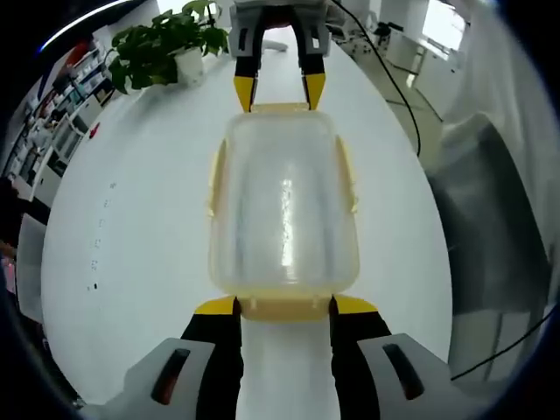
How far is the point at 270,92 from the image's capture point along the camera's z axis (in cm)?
34.4

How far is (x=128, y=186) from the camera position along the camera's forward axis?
260mm

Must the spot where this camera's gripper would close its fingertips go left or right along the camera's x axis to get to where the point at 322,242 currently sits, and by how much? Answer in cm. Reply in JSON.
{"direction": "right", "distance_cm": 3.9}

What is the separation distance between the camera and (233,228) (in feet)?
0.600

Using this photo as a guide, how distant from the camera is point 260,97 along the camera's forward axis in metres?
0.337

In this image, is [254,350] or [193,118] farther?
[193,118]

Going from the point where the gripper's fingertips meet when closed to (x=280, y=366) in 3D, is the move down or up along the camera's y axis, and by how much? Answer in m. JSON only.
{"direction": "down", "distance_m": 0.124}

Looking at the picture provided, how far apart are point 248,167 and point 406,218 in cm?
22.3

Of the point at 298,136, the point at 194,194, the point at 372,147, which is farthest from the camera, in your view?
the point at 372,147

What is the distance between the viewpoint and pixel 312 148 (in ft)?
0.723

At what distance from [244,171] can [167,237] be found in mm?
144

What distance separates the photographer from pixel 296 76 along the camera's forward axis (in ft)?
1.242

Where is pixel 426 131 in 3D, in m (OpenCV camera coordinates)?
(1.540, -0.862, 1.445)

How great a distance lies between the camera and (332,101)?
0.328 meters

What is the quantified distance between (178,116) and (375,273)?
0.473 metres

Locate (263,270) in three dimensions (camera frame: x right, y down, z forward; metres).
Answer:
(-0.020, 0.056, 0.166)

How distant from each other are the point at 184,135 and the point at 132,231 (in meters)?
0.202

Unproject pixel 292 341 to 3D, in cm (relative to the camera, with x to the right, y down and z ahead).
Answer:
(0.8, 14.4, 16.8)

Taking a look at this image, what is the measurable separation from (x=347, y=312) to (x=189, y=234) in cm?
21.3

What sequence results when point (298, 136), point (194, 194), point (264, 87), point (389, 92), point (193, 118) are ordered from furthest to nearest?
1. point (389, 92)
2. point (264, 87)
3. point (193, 118)
4. point (194, 194)
5. point (298, 136)

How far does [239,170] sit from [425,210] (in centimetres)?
27.4

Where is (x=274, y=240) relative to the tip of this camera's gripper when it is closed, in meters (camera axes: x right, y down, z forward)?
(-0.008, -0.022, 0.055)

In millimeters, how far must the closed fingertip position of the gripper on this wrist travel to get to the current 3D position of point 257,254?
55

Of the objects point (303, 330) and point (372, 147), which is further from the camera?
point (372, 147)

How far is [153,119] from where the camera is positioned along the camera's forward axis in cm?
34.3

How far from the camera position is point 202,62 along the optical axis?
13.85 inches
